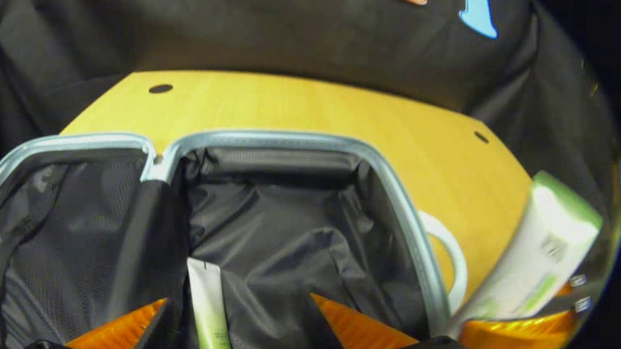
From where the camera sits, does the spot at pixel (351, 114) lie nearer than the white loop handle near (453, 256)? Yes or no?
No.

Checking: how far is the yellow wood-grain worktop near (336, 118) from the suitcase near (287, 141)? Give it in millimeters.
264 mm.

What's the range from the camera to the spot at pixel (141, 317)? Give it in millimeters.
89 mm.

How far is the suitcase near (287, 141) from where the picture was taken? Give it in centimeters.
27.4 cm.

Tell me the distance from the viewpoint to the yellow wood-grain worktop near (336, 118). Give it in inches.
20.1 in.

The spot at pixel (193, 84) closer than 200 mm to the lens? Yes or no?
No.

